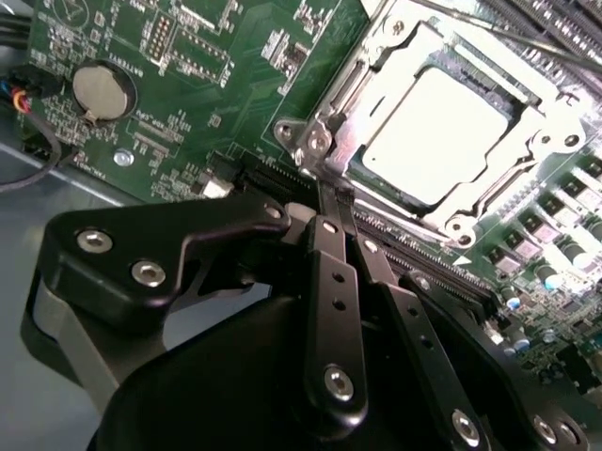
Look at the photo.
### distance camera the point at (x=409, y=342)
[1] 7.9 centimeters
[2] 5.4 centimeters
1

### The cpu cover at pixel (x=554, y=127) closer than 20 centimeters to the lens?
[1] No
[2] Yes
2

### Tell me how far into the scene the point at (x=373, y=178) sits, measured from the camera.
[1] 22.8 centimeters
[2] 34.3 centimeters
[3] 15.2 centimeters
3

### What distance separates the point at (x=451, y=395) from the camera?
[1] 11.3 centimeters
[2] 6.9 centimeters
2

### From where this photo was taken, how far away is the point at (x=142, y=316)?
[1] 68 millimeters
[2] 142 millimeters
1

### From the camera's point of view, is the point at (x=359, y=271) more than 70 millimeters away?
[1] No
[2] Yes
2

